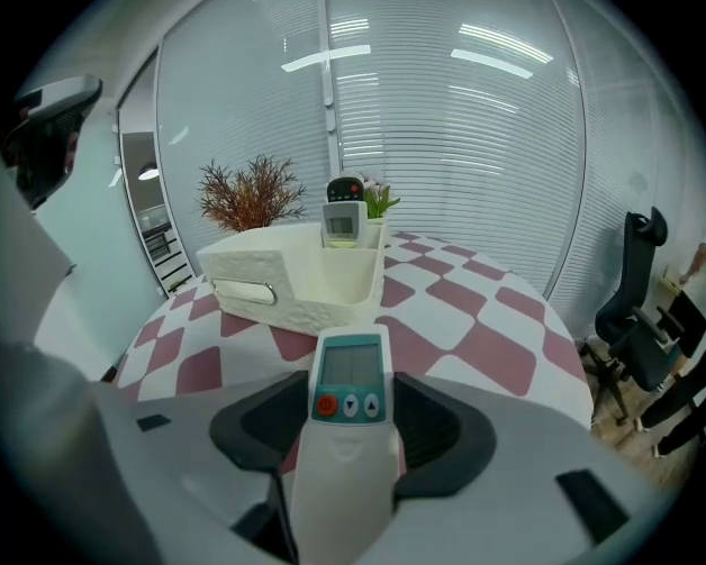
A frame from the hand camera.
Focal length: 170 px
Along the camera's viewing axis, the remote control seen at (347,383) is 4 inches out.
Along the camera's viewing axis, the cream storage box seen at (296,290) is 6 inches out.
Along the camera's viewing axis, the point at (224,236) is 31 inches out.
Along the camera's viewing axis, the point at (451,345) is 6 inches out.
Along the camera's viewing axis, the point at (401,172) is 21 inches out.
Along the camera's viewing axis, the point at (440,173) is 20 inches out.
